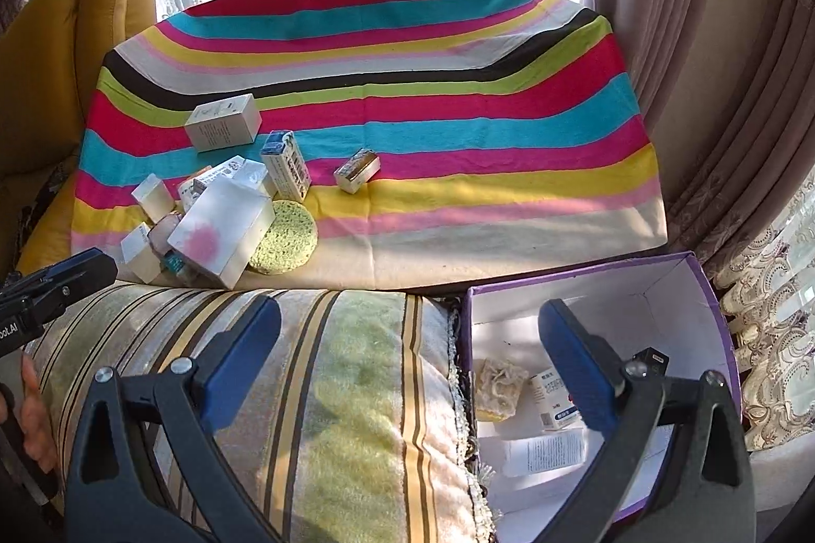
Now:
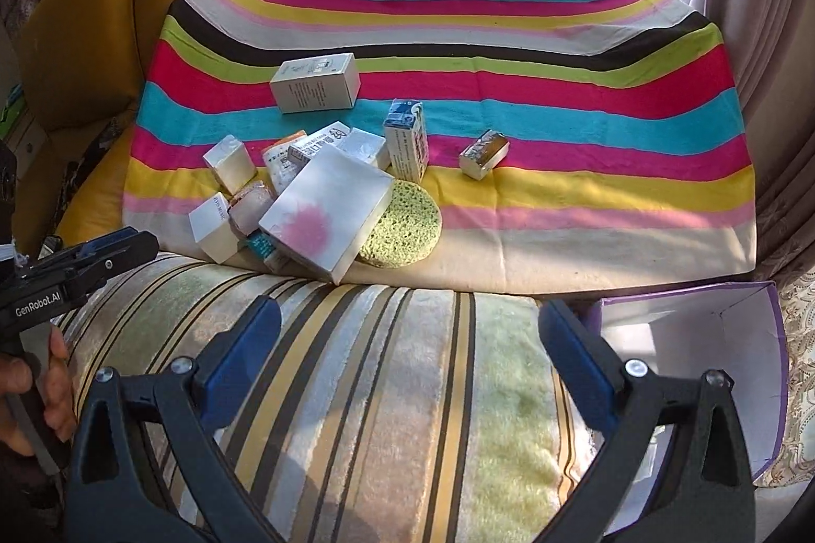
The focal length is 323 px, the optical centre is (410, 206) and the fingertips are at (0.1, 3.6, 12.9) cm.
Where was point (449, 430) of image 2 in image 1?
[290, 393]
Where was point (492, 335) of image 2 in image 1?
[342, 319]
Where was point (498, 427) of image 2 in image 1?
[335, 392]
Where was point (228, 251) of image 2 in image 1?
[153, 272]
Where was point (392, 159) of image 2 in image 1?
[274, 182]
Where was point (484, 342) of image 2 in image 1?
[333, 324]
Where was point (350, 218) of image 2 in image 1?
[234, 232]
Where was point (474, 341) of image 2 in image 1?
[325, 323]
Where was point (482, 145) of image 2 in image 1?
[353, 162]
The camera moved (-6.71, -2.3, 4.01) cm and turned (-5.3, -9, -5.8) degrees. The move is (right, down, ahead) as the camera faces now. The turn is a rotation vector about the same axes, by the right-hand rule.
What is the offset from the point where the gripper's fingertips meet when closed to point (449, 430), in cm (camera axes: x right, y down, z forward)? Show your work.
Same point in image 1: (290, 393)
Lens distortion: too large to triangulate
Estimated depth ≈ 12.0 cm
Right of the camera ≈ 1.8 cm
Down from the camera ≈ 10.2 cm
Offset = (right, down, depth) − fingertips = (1.8, 10.2, 12.0) − (0.1, 3.6, 12.9) = (1.7, 6.6, -0.9) cm
Is that point where the fingertips would close? no
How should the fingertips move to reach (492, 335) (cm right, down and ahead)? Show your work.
Same point in image 1: (342, 319)
Lens distortion: too large to triangulate
Estimated depth ≈ 17.5 cm
Right of the camera ≈ 4.8 cm
Down from the camera ≈ 7.6 cm
Offset = (right, down, depth) − fingertips = (4.8, 7.6, 17.5) − (0.1, 3.6, 12.9) = (4.7, 4.0, 4.6) cm
Is that point where the fingertips would close? no
